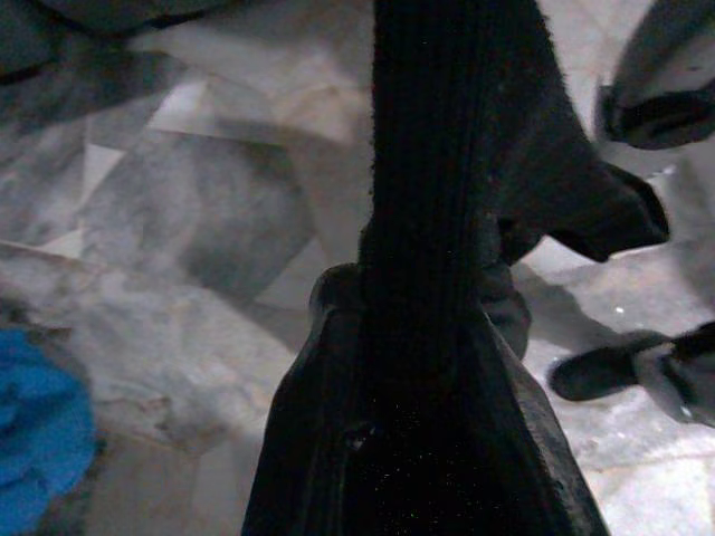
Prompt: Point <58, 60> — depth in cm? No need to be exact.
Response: Its depth is about 99 cm.

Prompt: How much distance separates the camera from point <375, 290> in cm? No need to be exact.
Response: I'd estimate 7 cm.

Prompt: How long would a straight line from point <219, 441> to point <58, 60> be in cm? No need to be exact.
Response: 89 cm or so.

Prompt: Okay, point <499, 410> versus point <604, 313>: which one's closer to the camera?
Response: Closer: point <499, 410>

